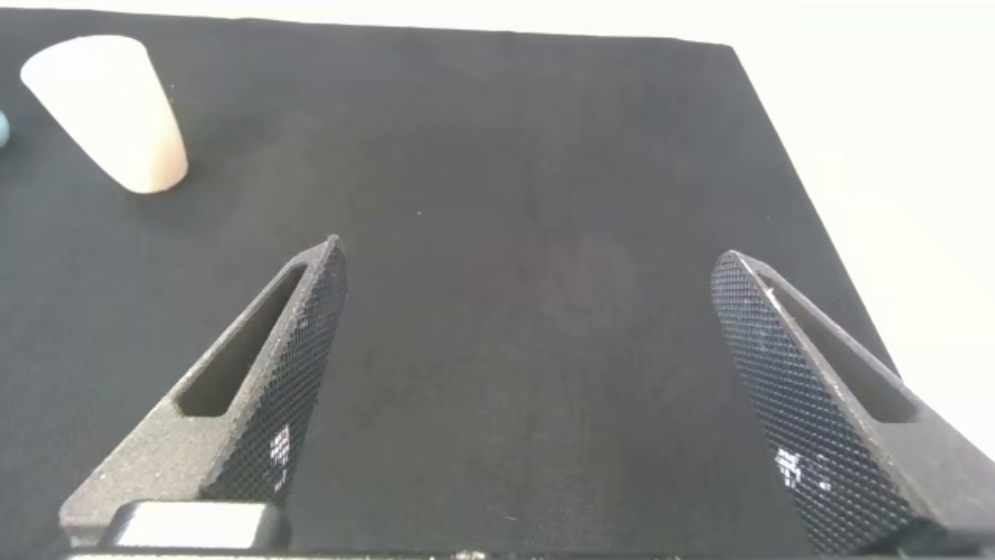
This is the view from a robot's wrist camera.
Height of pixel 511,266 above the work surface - 0.000 m
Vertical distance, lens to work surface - 0.292 m
